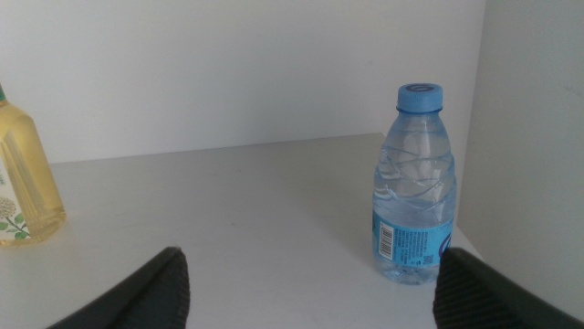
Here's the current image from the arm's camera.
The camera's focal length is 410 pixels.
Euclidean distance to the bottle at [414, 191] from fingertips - 0.216 m
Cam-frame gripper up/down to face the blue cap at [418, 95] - up
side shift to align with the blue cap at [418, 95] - right by 0.084 m
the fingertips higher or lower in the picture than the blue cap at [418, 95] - lower
